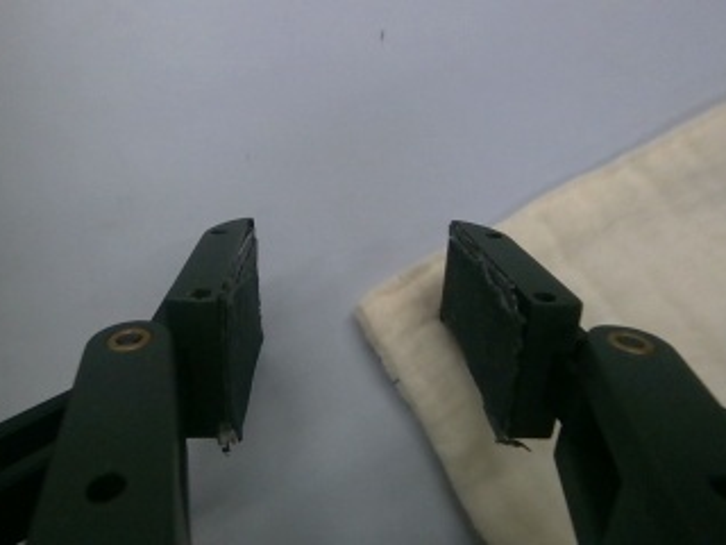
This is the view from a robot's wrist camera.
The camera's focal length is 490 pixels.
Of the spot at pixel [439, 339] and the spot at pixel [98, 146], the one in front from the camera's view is the spot at pixel [439, 339].
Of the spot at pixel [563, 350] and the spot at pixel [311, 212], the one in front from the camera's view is the spot at pixel [563, 350].
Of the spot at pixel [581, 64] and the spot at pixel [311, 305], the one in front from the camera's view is the spot at pixel [311, 305].
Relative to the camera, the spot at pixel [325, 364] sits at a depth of 11 cm.
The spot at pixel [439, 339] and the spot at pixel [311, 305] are 3 cm apart.
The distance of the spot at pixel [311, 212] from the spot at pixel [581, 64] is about 9 cm.
